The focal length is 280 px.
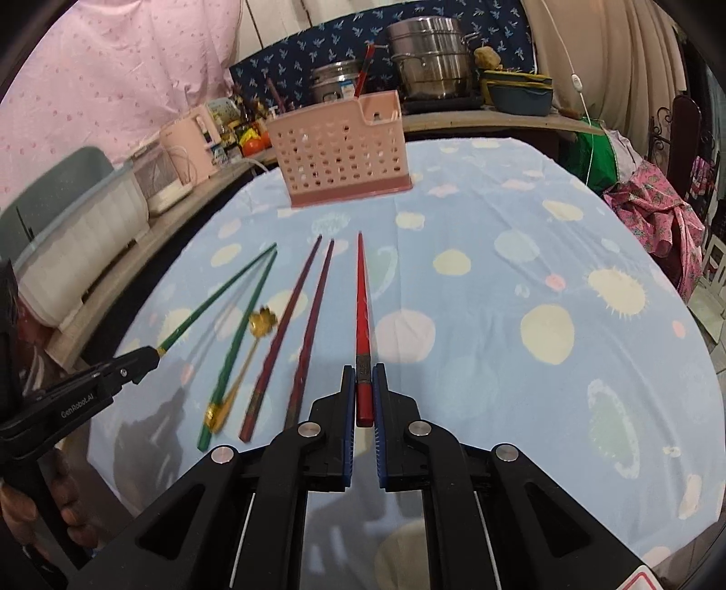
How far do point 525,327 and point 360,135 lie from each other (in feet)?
1.00

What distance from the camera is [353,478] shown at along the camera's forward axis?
137 millimetres

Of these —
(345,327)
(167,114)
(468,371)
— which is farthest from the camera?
(167,114)

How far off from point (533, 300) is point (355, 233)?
0.20m

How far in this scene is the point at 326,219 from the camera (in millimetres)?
350

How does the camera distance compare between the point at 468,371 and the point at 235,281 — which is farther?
the point at 235,281

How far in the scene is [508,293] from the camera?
0.666 ft

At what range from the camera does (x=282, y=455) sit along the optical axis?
65 mm

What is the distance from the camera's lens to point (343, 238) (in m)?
0.31

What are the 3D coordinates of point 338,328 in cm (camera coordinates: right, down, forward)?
(-2.1, 1.8, 21.9)

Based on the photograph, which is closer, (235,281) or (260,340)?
(260,340)

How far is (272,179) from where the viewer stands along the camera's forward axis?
1.880ft

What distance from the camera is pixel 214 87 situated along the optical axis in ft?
3.01

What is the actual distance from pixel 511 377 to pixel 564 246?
162 mm

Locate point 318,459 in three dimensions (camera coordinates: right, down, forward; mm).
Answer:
(-13, 43, 70)

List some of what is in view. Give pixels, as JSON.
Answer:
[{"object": "red chopstick", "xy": [361, 299]}]

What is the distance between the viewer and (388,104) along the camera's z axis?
1.096 ft

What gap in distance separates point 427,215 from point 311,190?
0.18m
